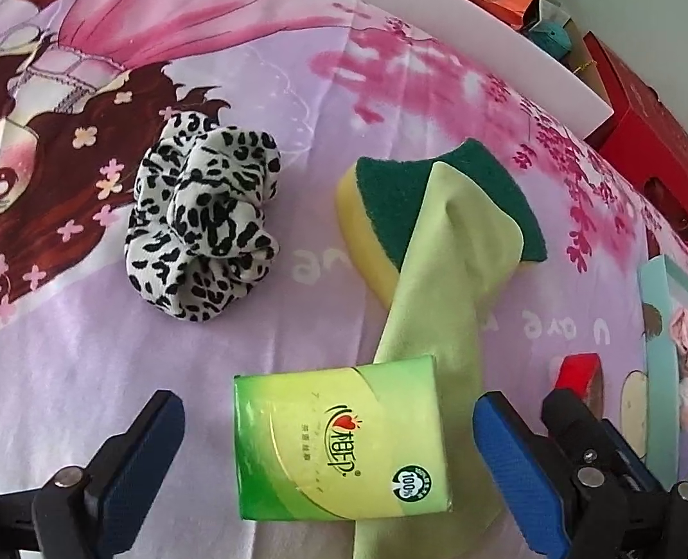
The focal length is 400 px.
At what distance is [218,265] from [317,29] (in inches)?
8.08

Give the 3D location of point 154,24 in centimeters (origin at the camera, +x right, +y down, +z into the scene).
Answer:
(-11.8, -16.4, 19.2)

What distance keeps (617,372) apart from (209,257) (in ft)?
0.847

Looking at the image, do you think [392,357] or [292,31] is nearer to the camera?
[392,357]

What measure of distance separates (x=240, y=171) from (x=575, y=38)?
619mm

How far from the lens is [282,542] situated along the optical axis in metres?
0.117

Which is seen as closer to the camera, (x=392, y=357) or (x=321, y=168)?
(x=392, y=357)

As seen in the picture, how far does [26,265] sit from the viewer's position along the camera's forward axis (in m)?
0.120

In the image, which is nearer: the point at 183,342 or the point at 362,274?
the point at 183,342

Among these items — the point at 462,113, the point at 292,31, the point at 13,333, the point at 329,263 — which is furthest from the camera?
the point at 462,113

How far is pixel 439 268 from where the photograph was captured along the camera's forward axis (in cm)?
14.0

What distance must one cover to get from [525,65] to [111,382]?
0.404 meters

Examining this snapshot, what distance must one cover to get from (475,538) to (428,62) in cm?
30.5

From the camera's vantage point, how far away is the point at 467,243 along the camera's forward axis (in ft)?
0.489

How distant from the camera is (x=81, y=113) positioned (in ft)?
0.498

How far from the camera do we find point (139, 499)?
75 millimetres

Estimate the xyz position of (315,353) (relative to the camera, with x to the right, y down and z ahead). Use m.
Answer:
(-0.011, 0.029, 0.151)

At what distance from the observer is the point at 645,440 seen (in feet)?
0.679

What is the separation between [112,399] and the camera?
11.6 centimetres

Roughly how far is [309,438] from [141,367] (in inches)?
2.60

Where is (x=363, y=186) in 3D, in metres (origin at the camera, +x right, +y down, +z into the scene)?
(0.008, -0.037, 0.157)

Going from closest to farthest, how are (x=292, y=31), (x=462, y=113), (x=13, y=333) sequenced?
(x=13, y=333) → (x=292, y=31) → (x=462, y=113)

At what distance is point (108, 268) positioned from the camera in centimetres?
13.2
